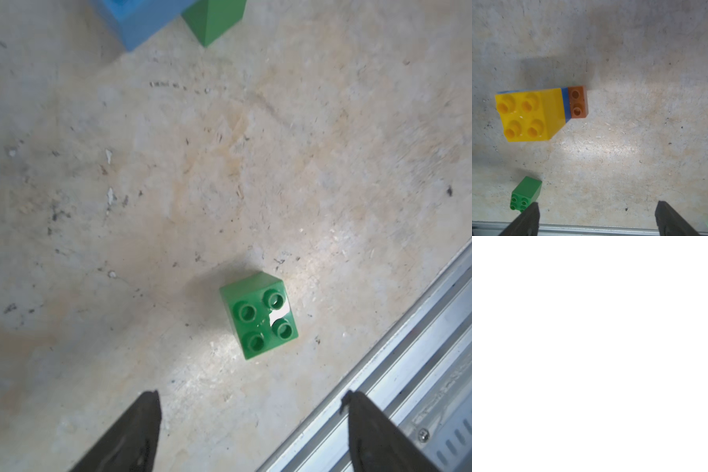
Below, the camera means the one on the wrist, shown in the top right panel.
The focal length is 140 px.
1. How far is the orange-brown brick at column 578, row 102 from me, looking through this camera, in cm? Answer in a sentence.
The distance from the camera to the orange-brown brick at column 578, row 102 is 14.8 centimeters.
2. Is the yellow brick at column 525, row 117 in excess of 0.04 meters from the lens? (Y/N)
Y
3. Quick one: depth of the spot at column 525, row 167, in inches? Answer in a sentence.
The spot at column 525, row 167 has a depth from the camera of 9.9 inches.
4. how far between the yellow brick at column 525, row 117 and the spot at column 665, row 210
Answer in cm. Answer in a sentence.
The segment joining the yellow brick at column 525, row 117 and the spot at column 665, row 210 has a length of 10.5 centimeters.
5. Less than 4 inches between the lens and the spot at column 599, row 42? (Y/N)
N
